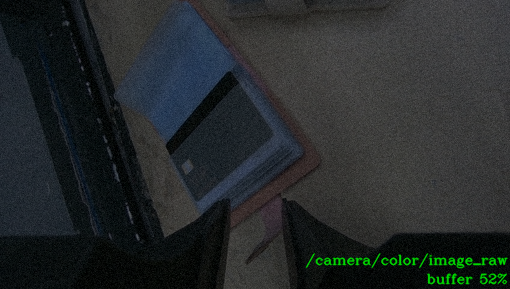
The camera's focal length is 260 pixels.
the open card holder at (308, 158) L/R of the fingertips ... right
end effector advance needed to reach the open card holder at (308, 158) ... 3 cm
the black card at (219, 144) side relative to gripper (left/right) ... left
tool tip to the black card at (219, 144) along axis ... 5 cm
